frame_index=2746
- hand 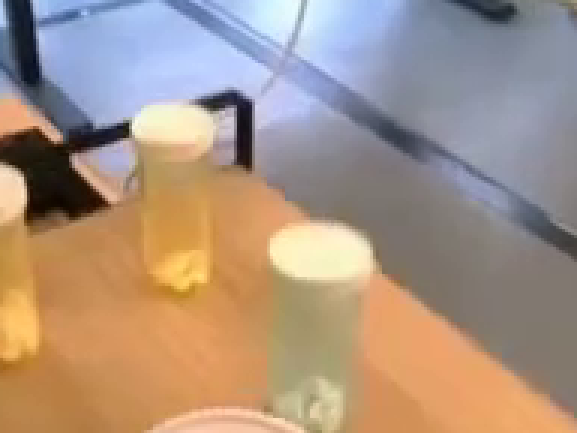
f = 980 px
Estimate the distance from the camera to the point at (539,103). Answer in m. 2.68 m, roughly.
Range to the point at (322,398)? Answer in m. Maybe 0.28 m.
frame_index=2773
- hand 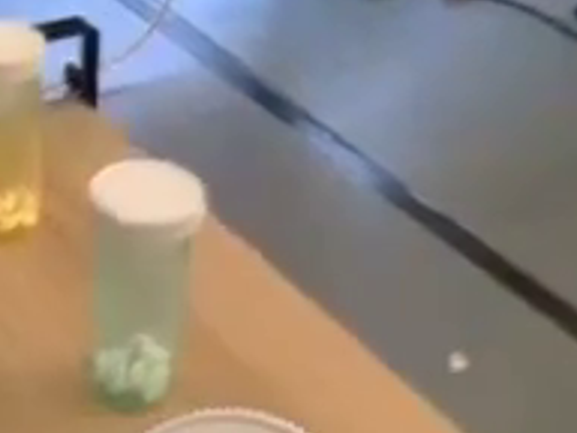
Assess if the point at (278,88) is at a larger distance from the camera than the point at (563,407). Yes
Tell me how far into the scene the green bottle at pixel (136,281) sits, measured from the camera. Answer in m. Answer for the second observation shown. It's 0.23 m away.
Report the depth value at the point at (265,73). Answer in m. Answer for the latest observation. Estimated at 2.61 m.
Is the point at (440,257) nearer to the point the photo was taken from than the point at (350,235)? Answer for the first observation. No
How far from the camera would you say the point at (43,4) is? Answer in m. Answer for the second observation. That's 2.76 m.
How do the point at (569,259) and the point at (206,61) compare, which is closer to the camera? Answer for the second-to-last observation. The point at (569,259), I think.
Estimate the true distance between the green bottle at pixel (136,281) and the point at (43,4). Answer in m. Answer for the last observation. About 2.69 m, straight-line.
